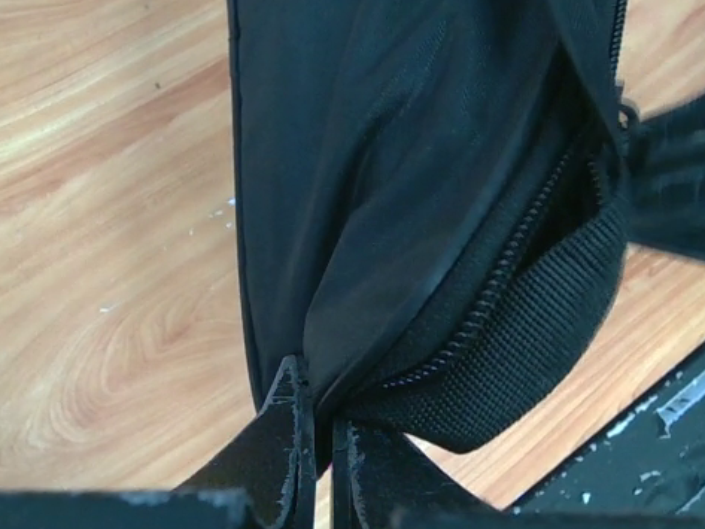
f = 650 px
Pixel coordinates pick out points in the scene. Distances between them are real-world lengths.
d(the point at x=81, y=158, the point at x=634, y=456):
33.1 cm.
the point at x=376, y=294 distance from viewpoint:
11.1 cm.
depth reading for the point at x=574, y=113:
12.0 cm.
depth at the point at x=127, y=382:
29.0 cm.
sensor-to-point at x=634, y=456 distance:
36.2 cm.
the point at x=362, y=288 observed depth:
11.4 cm.
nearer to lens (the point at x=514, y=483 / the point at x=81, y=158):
The point at x=81, y=158.
